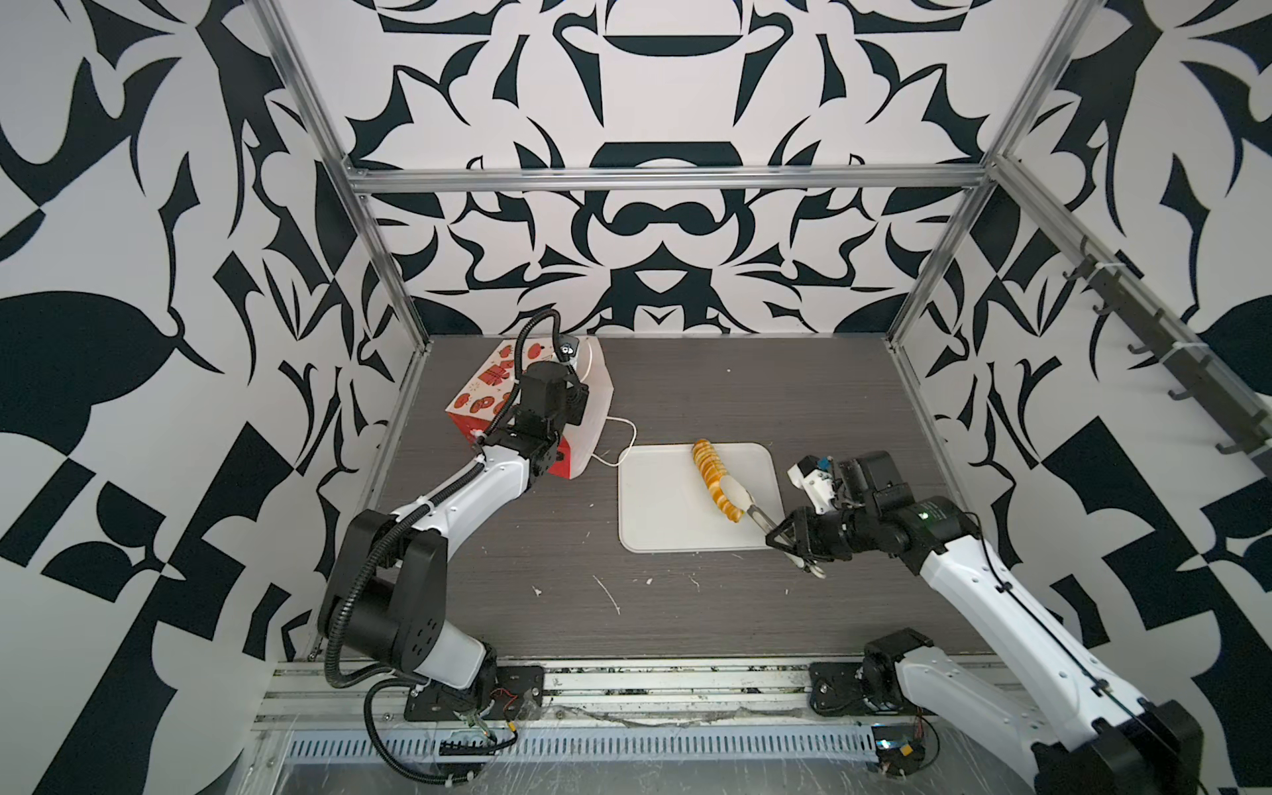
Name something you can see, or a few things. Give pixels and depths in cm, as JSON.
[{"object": "small electronics board with wires", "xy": [900, 748], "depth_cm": 71.1}]
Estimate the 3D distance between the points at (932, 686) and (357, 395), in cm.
105.9
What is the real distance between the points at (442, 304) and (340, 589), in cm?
87.8
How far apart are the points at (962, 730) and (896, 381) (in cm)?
78.3
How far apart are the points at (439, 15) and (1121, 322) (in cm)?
106.4
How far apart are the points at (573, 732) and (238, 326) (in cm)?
75.2
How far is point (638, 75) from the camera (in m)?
0.830
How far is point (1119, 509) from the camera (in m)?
0.700
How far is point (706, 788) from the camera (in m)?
0.683
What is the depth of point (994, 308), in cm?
94.7
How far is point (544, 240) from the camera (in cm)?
108.0
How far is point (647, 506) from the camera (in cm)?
93.7
